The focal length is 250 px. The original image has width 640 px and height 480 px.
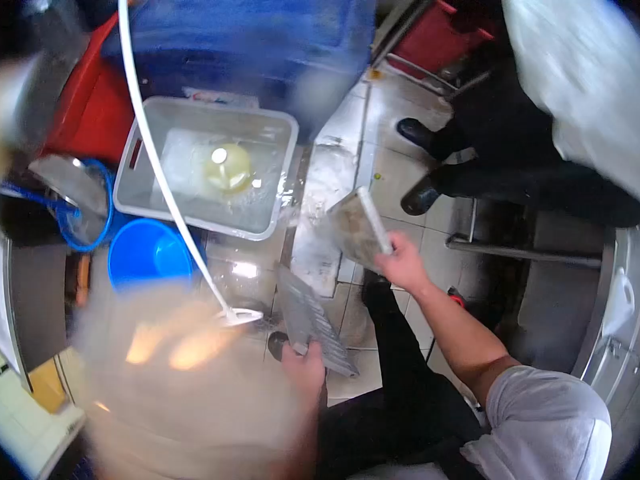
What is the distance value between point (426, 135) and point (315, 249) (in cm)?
71.4

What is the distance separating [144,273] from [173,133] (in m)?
0.56

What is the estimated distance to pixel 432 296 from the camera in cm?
39.6

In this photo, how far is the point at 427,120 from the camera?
0.99m

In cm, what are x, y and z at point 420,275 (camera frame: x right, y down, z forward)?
(18.4, 6.5, 42.0)

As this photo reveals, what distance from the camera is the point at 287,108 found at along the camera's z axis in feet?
1.96

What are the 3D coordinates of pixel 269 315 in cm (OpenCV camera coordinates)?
(-19.0, 28.4, 88.6)

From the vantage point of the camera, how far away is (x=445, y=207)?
1.04 m

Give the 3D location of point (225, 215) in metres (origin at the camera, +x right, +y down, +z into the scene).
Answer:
(-0.338, -0.087, 0.833)

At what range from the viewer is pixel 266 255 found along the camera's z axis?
0.95 m

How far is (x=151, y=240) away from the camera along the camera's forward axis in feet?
2.47

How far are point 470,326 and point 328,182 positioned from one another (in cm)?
78.8

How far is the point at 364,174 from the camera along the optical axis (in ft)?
3.31

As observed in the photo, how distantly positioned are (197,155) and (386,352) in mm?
912

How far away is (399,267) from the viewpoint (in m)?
0.43

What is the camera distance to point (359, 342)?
41.83 inches

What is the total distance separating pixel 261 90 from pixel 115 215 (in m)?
0.57

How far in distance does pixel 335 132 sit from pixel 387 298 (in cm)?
72.2
